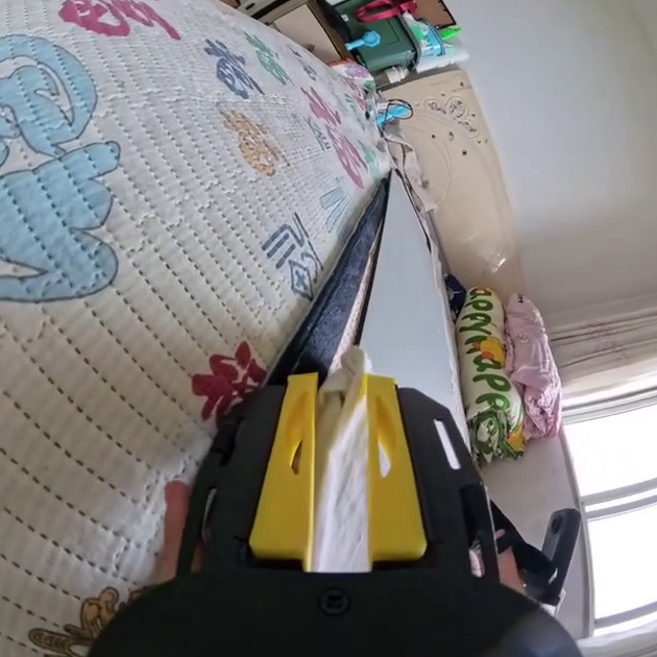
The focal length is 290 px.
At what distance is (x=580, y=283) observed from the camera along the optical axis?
270.5 cm

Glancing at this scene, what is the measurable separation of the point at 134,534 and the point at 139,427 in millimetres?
60

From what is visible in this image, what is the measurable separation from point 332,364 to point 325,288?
0.093 meters

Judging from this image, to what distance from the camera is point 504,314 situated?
98.85 inches

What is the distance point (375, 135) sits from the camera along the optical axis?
1.572 meters

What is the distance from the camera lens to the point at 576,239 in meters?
2.488

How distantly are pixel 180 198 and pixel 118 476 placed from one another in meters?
0.197

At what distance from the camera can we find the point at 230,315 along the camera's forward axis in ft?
0.729

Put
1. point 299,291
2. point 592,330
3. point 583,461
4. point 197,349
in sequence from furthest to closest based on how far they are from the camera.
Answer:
1. point 592,330
2. point 583,461
3. point 299,291
4. point 197,349

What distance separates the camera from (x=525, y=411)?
6.178 ft

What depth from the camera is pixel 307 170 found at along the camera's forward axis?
426 mm

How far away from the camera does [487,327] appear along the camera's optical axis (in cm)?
229.2

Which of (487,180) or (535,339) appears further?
(487,180)

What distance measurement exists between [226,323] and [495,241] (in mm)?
3284

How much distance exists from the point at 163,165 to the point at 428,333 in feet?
2.590

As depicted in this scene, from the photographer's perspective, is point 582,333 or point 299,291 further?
point 582,333

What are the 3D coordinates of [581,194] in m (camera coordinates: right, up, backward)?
(2.601, 1.536, -2.237)

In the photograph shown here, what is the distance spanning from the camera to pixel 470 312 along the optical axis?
8.228 ft

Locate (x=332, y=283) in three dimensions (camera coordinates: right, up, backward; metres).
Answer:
(0.004, 0.056, -0.362)

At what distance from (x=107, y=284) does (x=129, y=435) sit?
0.282 ft

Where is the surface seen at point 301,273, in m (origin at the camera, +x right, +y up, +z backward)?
(-0.029, 0.061, -0.325)

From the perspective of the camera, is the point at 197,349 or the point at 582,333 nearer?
the point at 197,349

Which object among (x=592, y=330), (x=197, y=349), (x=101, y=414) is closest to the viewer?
(x=101, y=414)
